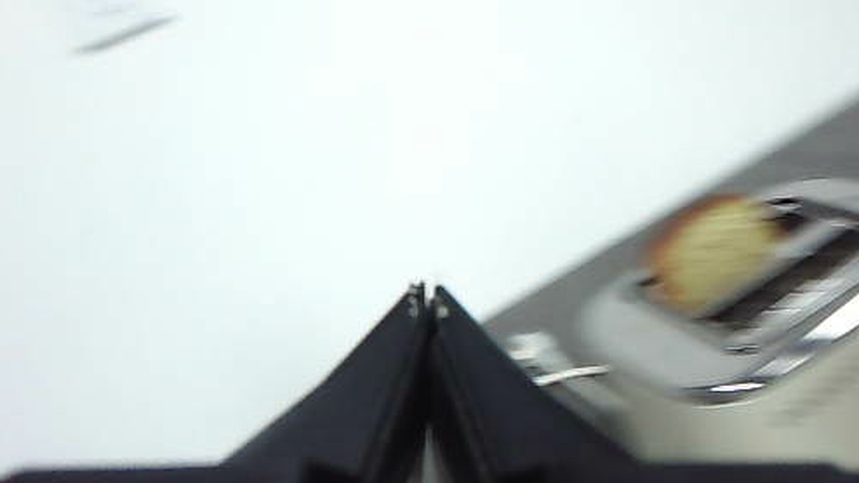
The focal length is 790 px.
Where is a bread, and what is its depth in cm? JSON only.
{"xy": [713, 247], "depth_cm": 56.3}
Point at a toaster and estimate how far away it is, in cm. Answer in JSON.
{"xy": [833, 358], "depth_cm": 47.1}
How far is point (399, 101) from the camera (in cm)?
88.2
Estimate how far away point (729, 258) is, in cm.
56.7
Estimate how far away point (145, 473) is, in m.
0.057
